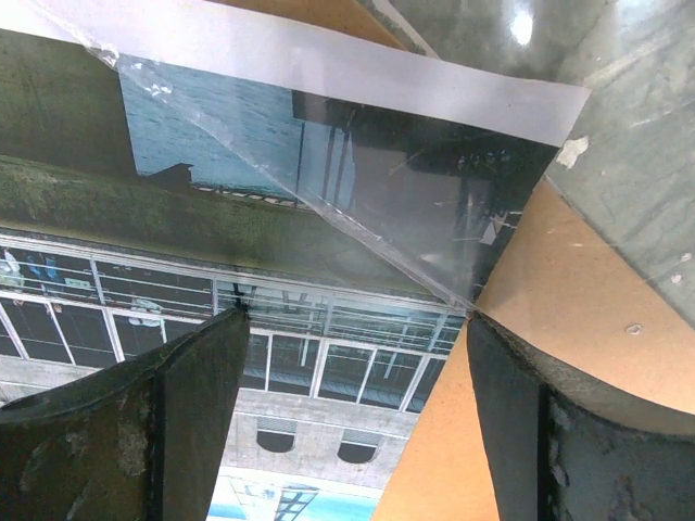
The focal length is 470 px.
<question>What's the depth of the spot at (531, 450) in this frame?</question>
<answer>Around 86 mm.</answer>
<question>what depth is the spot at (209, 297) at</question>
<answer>Around 150 mm.</answer>
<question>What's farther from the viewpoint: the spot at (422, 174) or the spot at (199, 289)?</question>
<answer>The spot at (199, 289).</answer>
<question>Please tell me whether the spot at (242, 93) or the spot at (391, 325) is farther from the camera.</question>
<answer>The spot at (391, 325).</answer>
